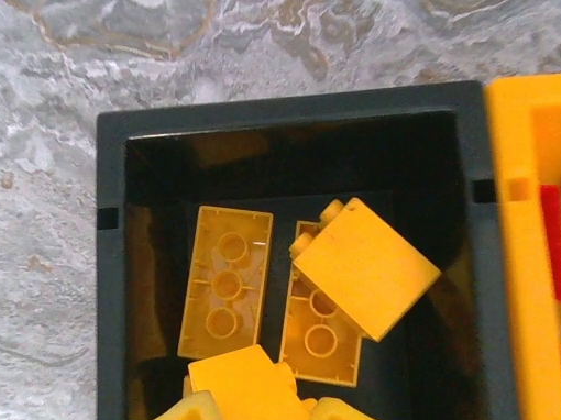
| the yellow brick located at (x=358, y=261) measured width | 4 cm |
| the yellow brick located at (x=358, y=261) camera distance | 15 cm |
| the long red plastic lego brick located at (x=551, y=202) camera distance | 17 cm |
